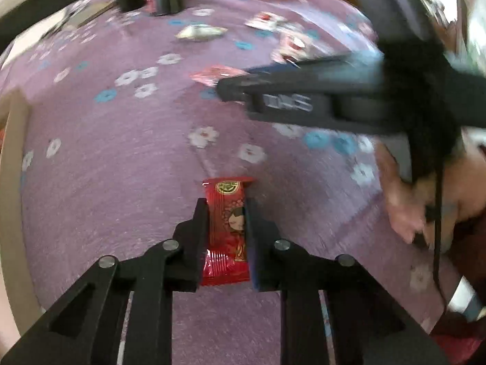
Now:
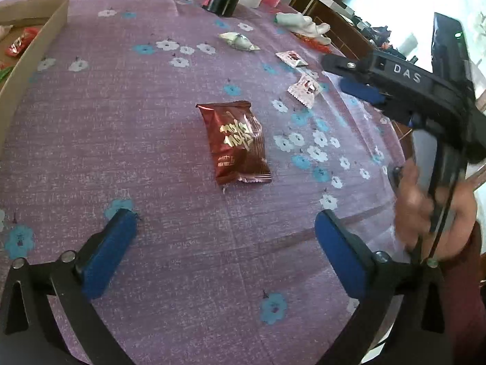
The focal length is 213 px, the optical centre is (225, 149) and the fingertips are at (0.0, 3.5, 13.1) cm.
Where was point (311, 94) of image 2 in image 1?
[301, 51]
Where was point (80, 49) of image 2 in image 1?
[50, 129]
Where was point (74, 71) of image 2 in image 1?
[52, 156]
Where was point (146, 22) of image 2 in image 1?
[100, 63]
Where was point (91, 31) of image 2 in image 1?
[53, 103]
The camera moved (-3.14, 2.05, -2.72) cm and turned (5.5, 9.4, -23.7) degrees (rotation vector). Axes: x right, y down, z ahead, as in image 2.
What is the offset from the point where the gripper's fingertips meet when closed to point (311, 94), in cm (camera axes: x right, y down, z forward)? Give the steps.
In image 1: (301, 51)
Lens distortion: too large to triangulate
Depth by eye ≈ 26.0 cm
Right of the camera ≈ 11.4 cm
Down from the camera ≈ -7.4 cm
Offset = (right, down, depth) − fingertips = (11.4, -7.4, 26.0) − (0.0, 3.5, 13.1) = (11.4, -10.9, 12.9) cm
Between the fingers? no
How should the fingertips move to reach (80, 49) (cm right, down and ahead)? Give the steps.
In image 1: (50, 129)
Lens distortion: too large to triangulate
Depth by eye ≈ 16.1 cm
Right of the camera ≈ -14.8 cm
Down from the camera ≈ -10.1 cm
Offset = (right, down, depth) − fingertips = (-14.8, -10.1, 16.1) − (0.0, 3.5, 13.1) = (-14.8, -13.6, 3.0) cm
Between the fingers? no
